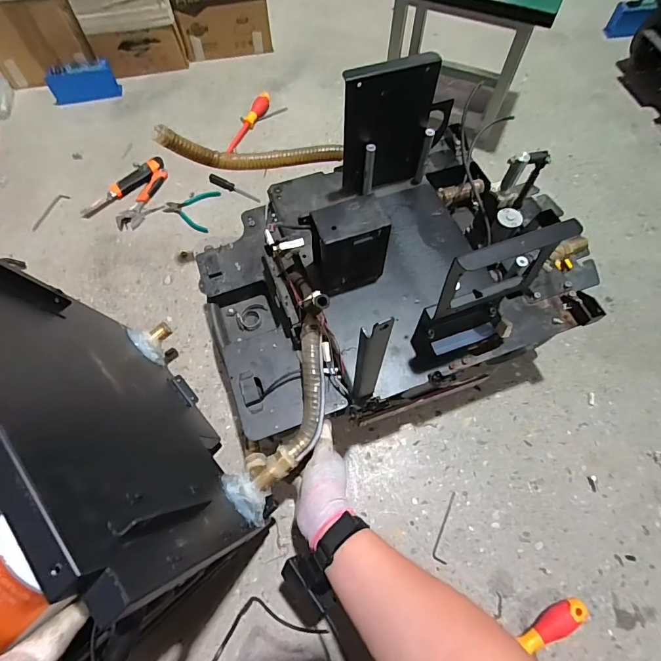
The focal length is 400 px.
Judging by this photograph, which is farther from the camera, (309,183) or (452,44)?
(452,44)

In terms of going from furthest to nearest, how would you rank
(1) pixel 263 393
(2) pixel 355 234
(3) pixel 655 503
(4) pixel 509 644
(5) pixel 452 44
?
(5) pixel 452 44 > (3) pixel 655 503 > (1) pixel 263 393 > (2) pixel 355 234 > (4) pixel 509 644

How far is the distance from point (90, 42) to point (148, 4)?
0.181 m

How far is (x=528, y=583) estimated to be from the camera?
590 millimetres

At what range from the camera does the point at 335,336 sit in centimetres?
57.7

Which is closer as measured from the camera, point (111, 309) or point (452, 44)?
point (111, 309)

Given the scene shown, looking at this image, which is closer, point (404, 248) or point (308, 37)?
point (404, 248)

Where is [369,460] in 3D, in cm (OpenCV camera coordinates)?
(6.5, 21.4, 66.8)

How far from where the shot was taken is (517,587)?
58.8cm

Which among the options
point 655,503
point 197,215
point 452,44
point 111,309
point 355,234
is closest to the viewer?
point 355,234

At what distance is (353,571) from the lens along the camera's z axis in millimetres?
431

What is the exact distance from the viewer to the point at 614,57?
104.6cm

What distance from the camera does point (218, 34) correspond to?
1.095 metres

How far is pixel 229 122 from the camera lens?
1.025m

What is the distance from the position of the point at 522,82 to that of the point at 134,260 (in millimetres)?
1050

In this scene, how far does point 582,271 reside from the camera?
2.307ft

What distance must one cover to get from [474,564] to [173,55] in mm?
1372

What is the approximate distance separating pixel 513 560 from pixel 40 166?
1.268m

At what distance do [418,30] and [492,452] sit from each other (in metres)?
0.973

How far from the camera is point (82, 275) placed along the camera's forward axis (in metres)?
0.823

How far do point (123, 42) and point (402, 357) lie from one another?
1.118 meters

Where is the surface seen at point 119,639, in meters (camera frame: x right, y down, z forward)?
(-0.146, 0.213, 0.278)

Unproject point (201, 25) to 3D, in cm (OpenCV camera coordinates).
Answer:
(-34.1, -80.8, 106.8)
